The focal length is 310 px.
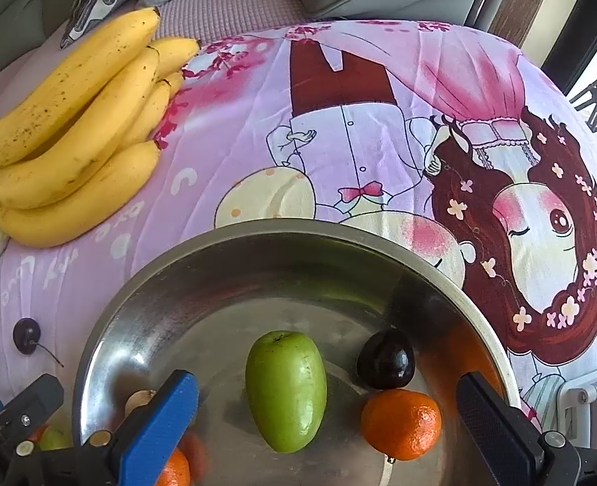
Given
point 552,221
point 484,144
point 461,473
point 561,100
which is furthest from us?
point 561,100

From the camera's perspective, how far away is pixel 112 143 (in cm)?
17.7

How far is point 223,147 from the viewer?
0.690ft

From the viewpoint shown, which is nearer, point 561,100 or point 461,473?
point 461,473

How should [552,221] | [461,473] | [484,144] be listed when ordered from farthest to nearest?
[484,144], [552,221], [461,473]

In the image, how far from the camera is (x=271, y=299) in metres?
0.16

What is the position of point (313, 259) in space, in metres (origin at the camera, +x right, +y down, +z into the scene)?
(0.007, 0.008, 0.152)

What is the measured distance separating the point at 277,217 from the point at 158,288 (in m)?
0.08

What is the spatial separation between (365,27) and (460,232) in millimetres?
245

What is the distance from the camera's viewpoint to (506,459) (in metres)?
0.06

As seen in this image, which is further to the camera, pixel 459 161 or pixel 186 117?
pixel 186 117

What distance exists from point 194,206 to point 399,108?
0.16m

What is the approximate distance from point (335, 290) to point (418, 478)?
0.374ft

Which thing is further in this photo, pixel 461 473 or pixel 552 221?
pixel 552 221

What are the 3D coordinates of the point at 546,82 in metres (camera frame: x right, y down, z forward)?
(0.261, -0.190, 0.226)

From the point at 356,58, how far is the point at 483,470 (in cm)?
31.3

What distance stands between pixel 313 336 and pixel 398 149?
132mm

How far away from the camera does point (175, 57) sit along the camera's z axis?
0.649ft

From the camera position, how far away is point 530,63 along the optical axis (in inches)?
9.56

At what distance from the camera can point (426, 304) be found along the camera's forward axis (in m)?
0.14

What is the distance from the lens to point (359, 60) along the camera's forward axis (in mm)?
239

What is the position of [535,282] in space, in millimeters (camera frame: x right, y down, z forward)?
(143, 20, 148)

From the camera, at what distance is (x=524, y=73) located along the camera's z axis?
22.6 centimetres
